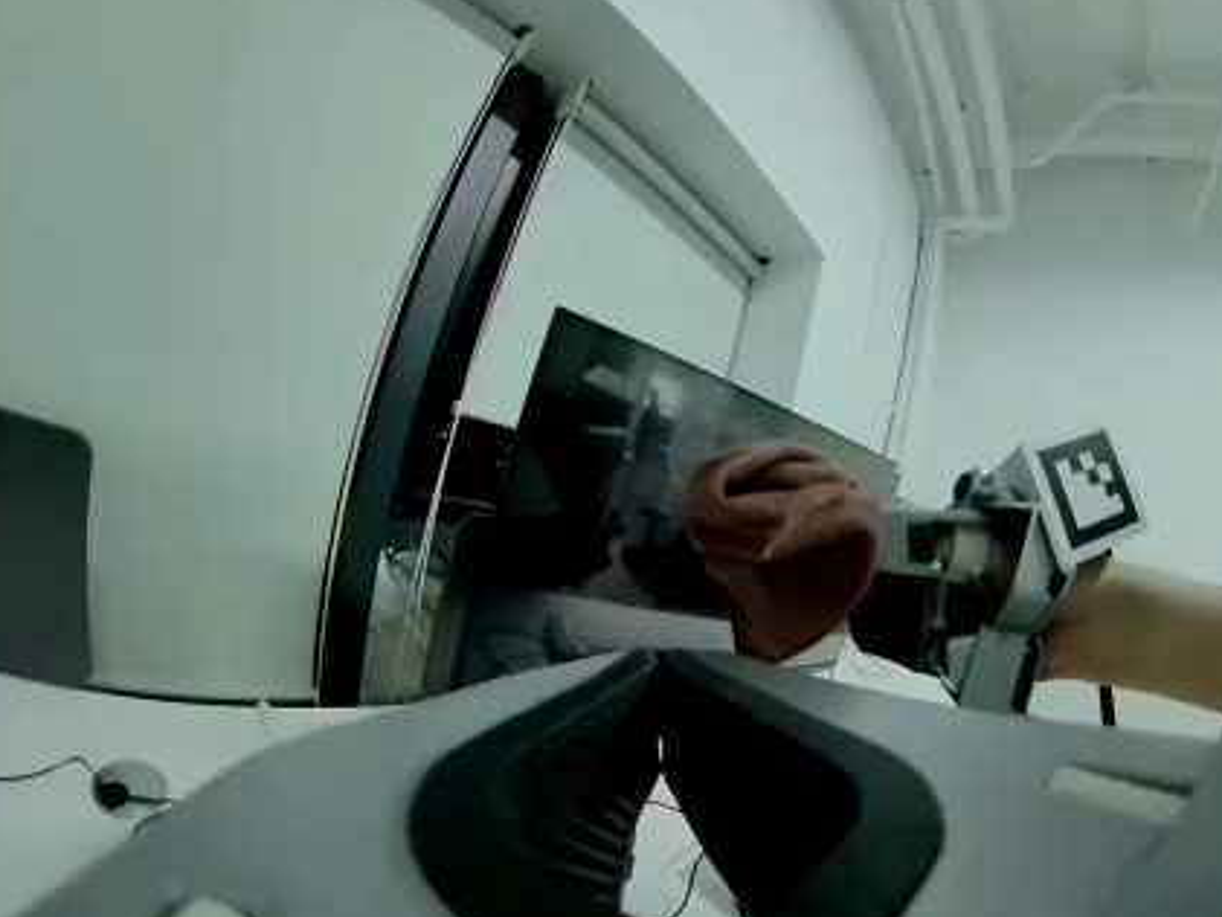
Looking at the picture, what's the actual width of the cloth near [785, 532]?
Probably around 3.7 in.
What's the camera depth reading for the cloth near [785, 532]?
The cloth near [785, 532] sits about 8.2 in away.
